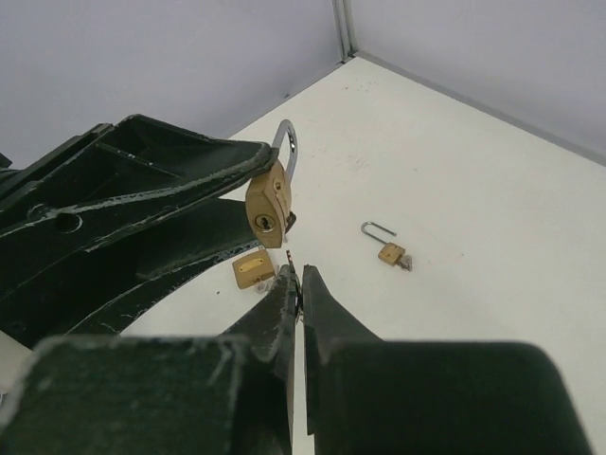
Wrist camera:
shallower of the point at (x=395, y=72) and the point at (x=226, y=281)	point at (x=226, y=281)
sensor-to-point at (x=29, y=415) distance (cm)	3.0
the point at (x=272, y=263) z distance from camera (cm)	56.2
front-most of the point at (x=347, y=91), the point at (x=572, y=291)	point at (x=572, y=291)
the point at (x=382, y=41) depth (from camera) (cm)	79.2
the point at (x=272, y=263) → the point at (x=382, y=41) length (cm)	55.7
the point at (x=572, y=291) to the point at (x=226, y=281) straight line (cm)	45.7
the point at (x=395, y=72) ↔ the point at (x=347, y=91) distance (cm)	11.2
